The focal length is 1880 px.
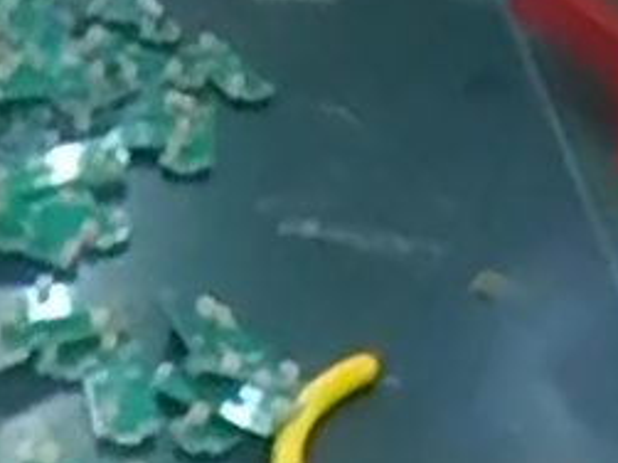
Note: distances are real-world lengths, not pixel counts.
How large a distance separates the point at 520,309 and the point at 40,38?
0.23 m

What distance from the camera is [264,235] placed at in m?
0.67

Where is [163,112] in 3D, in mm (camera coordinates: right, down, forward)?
(-55, -45, 709)

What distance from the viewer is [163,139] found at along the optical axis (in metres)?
0.69

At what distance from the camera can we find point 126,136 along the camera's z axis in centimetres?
68.8

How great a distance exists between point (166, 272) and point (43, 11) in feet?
0.55

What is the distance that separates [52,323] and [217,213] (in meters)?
0.12

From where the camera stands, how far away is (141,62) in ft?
2.41

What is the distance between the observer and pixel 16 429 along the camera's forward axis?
0.56 meters

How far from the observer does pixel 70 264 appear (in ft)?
2.05

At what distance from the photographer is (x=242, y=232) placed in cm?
67.6

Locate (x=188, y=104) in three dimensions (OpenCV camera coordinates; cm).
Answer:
(-4.6, -4.8, 71.7)

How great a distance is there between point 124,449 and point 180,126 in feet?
0.60

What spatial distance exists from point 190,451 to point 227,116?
0.20 m

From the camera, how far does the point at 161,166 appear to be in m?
0.68

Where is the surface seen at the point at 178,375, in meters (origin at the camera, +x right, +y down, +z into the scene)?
(-0.040, 0.044, 0.576)

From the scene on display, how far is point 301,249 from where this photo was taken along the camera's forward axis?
662mm
